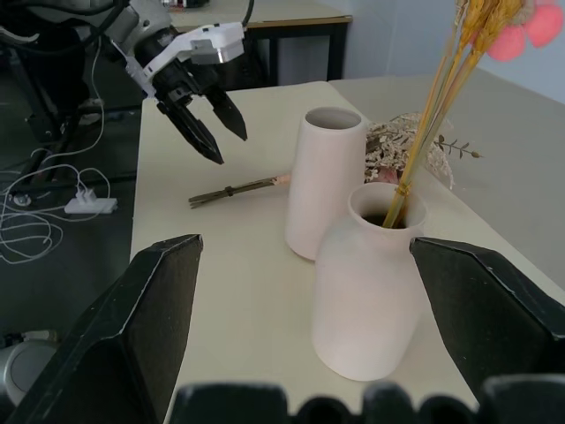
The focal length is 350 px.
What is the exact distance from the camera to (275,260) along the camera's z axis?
35.6 centimetres

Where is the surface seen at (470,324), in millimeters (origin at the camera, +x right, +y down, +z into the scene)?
(42, 25, 76)

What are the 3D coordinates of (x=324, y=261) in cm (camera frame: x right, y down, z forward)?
(3.1, 3.3, 23.4)

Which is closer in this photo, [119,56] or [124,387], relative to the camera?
[124,387]

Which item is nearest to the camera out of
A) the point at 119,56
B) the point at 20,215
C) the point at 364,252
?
the point at 364,252

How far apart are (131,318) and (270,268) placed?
0.956ft

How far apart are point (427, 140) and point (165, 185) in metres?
0.357

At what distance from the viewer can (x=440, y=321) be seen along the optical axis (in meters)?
0.089

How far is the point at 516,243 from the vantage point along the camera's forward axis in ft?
1.251

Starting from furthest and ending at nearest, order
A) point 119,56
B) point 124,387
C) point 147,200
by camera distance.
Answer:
point 147,200, point 119,56, point 124,387

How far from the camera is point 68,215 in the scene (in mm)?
1493

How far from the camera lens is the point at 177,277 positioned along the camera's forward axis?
0.083 metres

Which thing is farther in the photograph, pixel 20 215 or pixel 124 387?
pixel 20 215

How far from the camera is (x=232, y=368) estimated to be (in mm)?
267

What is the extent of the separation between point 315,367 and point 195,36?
0.314 m

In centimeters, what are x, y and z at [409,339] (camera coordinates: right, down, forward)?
(9.2, 9.1, 24.4)

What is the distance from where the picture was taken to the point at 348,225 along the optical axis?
21.3cm

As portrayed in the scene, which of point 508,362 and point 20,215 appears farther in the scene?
point 20,215

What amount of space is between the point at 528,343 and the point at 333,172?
245 millimetres

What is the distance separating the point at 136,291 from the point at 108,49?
353 millimetres

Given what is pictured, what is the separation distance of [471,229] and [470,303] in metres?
0.371

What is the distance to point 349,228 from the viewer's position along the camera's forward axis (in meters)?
0.212

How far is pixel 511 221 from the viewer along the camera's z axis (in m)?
0.410
